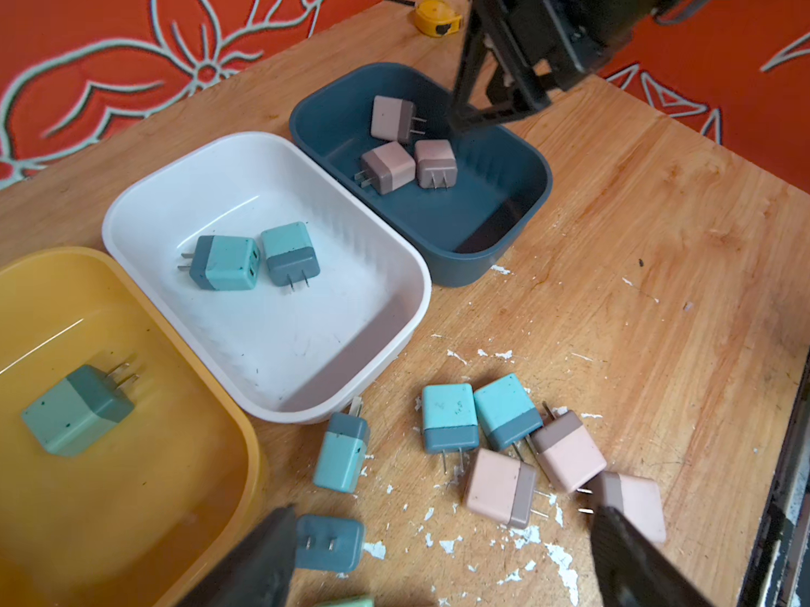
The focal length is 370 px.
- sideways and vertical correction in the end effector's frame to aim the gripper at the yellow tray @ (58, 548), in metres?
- 0.250m left; 0.147m down
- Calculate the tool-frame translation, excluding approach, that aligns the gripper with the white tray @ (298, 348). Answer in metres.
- 0.122m left; 0.077m down
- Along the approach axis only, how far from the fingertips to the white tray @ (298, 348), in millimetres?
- about 207mm
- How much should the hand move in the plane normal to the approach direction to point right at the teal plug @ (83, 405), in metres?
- 0.246m left; 0.077m down
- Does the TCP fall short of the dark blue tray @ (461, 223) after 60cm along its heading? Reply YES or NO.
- NO
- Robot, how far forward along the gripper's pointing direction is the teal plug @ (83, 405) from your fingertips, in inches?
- about 5.4in
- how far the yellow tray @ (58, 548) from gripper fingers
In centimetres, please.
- about 30.3cm
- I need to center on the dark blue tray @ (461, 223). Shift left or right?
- right
